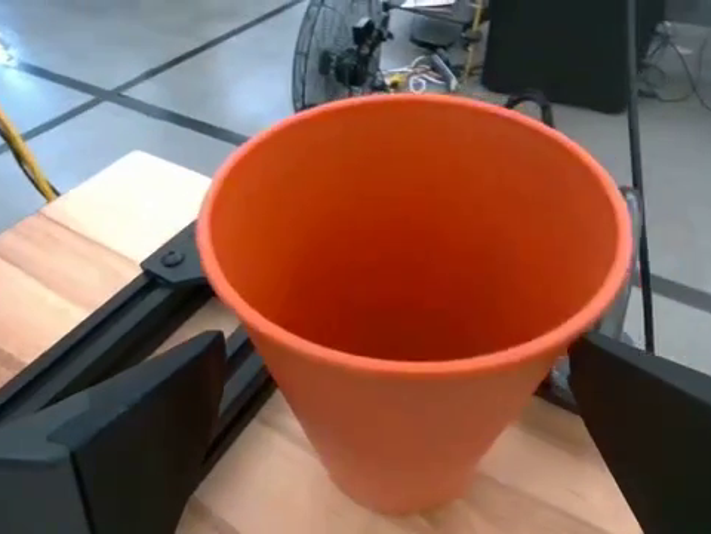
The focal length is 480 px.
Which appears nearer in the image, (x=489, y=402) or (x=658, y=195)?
(x=489, y=402)

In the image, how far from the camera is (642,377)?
82 millimetres

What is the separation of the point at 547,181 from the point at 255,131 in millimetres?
1965

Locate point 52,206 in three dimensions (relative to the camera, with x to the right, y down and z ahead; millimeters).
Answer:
(-172, -34, 271)

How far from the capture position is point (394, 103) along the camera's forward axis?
11.4 cm

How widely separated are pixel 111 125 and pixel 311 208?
7.330 ft

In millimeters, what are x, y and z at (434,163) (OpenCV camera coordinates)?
(20, -26, 122)

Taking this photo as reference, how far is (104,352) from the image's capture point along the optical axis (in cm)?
17.8

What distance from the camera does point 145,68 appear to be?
7.871 ft

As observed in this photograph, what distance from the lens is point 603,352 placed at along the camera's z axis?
0.093 m

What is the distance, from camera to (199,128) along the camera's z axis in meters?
1.979

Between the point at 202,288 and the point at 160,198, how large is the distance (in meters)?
0.093

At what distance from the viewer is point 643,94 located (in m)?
1.985

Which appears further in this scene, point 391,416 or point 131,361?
point 131,361

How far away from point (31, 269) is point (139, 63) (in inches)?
102.85

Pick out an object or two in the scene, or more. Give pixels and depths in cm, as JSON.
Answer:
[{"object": "orange cup", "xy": [418, 297], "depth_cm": 15.2}]

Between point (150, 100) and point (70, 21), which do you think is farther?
point (70, 21)

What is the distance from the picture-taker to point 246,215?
105 mm
